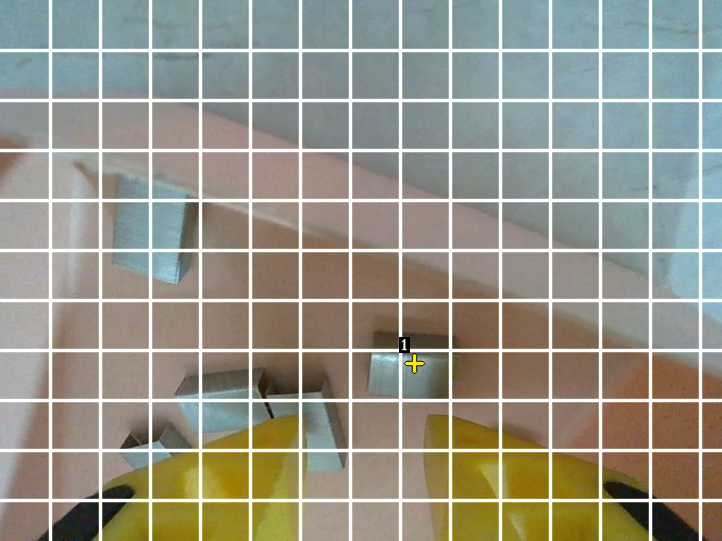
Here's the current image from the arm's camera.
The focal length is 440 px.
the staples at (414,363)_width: 1.7 centimeters
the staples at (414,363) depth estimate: 8.8 centimeters
